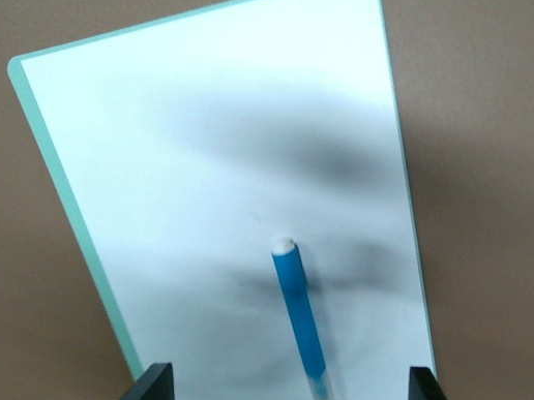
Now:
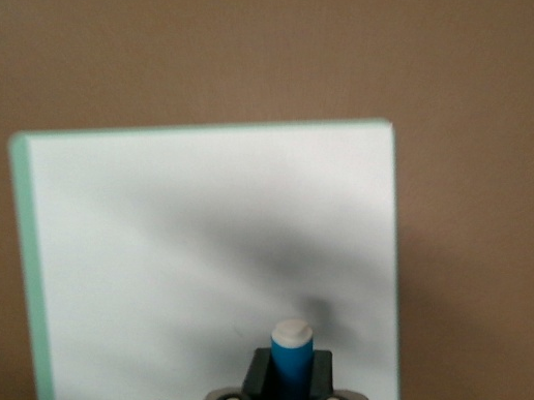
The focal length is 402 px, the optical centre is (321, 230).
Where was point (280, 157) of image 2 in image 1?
[262, 33]
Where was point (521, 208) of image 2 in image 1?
[529, 43]
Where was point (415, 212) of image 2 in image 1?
[411, 68]
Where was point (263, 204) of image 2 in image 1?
[254, 87]
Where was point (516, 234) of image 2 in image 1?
[526, 73]
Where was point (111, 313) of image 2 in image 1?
[139, 216]
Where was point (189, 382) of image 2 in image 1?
[221, 268]
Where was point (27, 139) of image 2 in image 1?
[22, 62]
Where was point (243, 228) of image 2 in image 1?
[240, 115]
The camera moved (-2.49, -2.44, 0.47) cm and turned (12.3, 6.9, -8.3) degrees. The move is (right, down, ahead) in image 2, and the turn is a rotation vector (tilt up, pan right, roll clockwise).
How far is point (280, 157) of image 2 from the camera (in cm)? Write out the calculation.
In image 1: (262, 33)
Lens distortion: small
With the camera's turn undone = (262, 33) rotated by (-12.3, -6.9, 8.3) degrees = (240, 119)
Shift in x = 240 - 280 = -40 px
Pixels from centre = 240 - 321 = -81 px
Depth = (focal length · move right - pixels from centre · move ahead) / shift = (402 · (-2.49) - (-81) · 0.47) / (-40) = (-1000.98 - (-38.07)) / (-40) = -962.91 / (-40) = 24.1 cm
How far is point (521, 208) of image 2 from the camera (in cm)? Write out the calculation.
In image 1: (529, 43)
Lens distortion: small
With the camera's turn undone = (529, 43) rotated by (-12.3, -6.9, 8.3) degrees = (476, 171)
Shift in x = 476 - 521 = -45 px
Pixels from centre = 476 - 321 = 155 px
Depth = (focal length · move right - pixels from centre · move ahead) / shift = (402 · (-2.49) - 155 · 0.47) / (-45) = (-1000.98 - 72.85) / (-45) = -1073.83 / (-45) = 23.9 cm
